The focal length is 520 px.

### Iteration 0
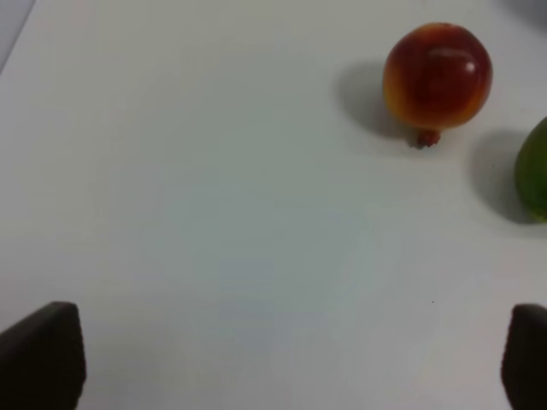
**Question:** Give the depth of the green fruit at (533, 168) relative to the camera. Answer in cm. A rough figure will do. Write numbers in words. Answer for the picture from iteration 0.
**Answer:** Thirty-six centimetres.

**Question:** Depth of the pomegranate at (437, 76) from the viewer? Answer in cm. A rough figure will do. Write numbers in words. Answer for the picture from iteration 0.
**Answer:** Thirty-seven centimetres.


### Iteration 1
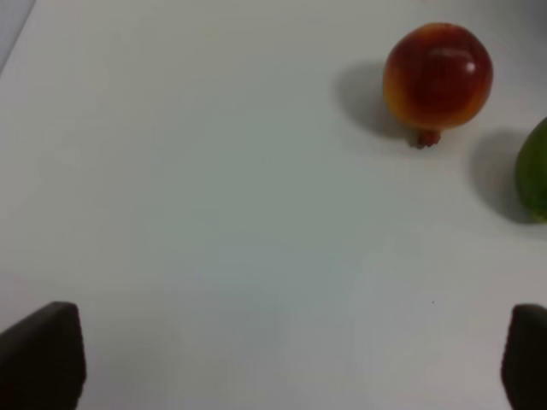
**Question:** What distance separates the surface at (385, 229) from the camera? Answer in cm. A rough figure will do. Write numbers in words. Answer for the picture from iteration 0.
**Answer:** Thirty-nine centimetres.

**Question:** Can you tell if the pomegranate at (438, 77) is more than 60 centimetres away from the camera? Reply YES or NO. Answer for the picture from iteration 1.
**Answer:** NO.


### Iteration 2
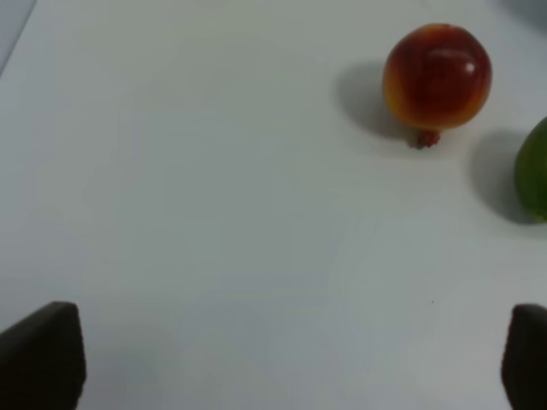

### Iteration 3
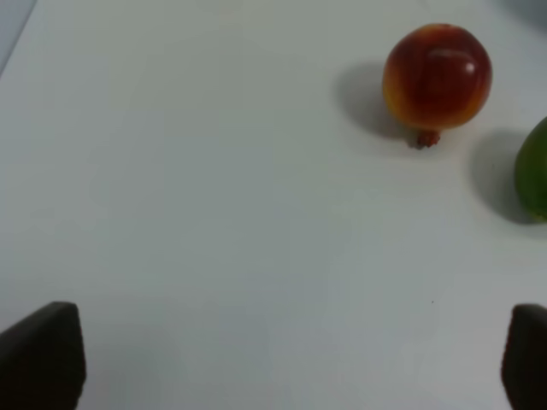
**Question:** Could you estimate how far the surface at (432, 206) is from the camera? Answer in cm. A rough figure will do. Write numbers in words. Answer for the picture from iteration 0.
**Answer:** Forty centimetres.

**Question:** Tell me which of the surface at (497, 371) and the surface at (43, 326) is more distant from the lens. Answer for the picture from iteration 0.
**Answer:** The surface at (497, 371).

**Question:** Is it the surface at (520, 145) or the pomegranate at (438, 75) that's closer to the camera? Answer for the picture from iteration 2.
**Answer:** The pomegranate at (438, 75).

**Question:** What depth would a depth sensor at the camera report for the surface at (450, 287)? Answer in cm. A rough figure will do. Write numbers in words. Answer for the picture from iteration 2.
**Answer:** Thirty-seven centimetres.

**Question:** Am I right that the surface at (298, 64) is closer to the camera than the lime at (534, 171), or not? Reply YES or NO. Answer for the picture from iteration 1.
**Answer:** NO.

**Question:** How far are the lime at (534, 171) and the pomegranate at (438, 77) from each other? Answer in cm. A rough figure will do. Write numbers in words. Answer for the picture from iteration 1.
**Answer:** Nine centimetres.

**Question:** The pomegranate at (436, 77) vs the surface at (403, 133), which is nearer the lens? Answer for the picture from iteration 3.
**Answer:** The pomegranate at (436, 77).

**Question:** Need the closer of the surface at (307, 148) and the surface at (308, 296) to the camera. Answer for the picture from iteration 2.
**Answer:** The surface at (308, 296).

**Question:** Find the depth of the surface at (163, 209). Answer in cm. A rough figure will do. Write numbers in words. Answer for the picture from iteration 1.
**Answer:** Thirty-nine centimetres.

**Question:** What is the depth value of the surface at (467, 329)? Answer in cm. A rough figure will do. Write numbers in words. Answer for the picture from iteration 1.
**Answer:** Thirty-six centimetres.

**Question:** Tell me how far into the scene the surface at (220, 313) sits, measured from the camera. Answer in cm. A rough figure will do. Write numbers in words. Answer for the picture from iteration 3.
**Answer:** Thirty-six centimetres.

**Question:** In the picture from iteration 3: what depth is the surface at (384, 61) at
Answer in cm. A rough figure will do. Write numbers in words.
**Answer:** Forty-seven centimetres.

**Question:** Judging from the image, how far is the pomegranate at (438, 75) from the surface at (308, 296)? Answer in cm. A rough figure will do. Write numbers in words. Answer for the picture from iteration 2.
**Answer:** Eighteen centimetres.

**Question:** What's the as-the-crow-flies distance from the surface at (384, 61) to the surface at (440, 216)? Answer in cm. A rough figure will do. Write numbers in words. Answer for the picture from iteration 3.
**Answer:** Sixteen centimetres.

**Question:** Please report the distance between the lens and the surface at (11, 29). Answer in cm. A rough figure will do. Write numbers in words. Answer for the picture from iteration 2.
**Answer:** Forty-five centimetres.

